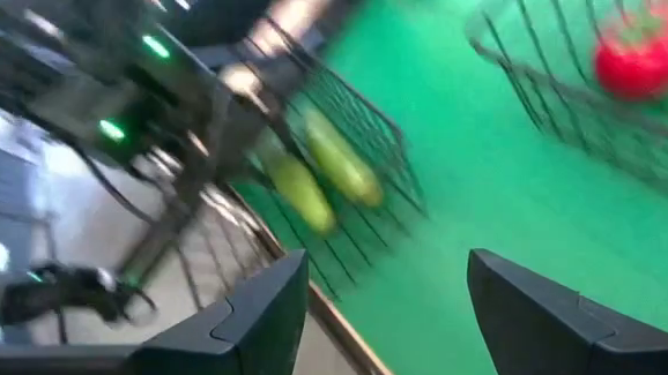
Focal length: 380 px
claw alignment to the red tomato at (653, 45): 19.6 cm right, 7.1 cm up
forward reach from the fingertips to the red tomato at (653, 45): 19.5 cm
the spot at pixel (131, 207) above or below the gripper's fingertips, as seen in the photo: above
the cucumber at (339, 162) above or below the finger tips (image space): above
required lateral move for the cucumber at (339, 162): left
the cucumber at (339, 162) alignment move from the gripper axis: 4.1 cm left, 4.4 cm down
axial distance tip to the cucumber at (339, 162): 31.8 cm
